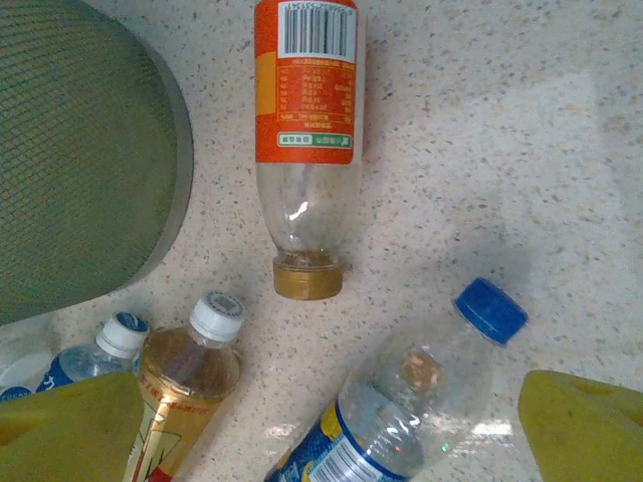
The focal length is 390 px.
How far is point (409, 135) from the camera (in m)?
0.224
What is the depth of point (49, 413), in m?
0.069
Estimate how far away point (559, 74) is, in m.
0.196
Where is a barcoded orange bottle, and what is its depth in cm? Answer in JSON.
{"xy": [308, 42], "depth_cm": 17.8}
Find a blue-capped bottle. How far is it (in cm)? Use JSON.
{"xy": [403, 409], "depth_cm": 19.6}
